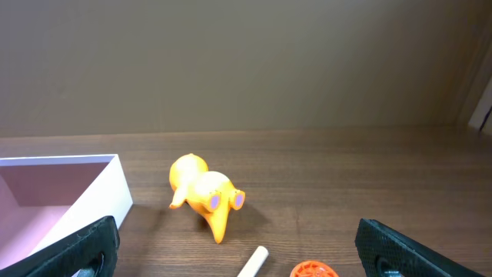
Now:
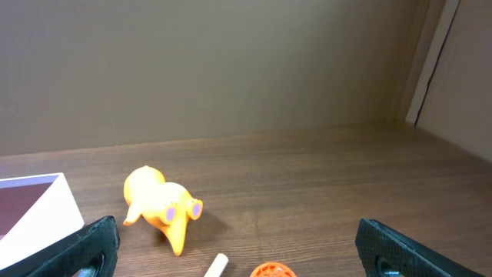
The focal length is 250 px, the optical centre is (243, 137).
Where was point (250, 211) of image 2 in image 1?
[290, 207]
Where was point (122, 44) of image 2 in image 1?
[174, 35]
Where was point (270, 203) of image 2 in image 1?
[311, 201]
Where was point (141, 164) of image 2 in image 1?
[186, 151]
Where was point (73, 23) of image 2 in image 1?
[131, 15]
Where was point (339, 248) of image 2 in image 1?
hidden
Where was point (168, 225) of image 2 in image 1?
[211, 213]
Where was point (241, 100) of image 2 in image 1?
[286, 94]
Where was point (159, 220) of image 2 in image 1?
[203, 206]
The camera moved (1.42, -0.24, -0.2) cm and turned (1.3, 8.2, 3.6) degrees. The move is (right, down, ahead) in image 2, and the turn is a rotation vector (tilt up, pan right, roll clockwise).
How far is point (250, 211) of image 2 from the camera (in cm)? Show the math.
In image 1: (290, 207)
Lens distortion: small
With the camera's turn undone = (290, 207) rotated by (-1.3, -8.2, -3.6) degrees = (258, 210)
Disparity in x = 258 - 250 = 8 px, too small to triangulate
Estimated depth: about 38.7 cm
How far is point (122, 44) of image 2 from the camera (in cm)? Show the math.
In image 1: (174, 35)
Lens distortion: small
With the camera's turn undone = (174, 35) rotated by (-1.3, -8.2, -3.6) degrees = (128, 42)
Disparity in x = 128 - 122 = 6 px, too small to triangulate
Estimated depth: about 52.3 cm
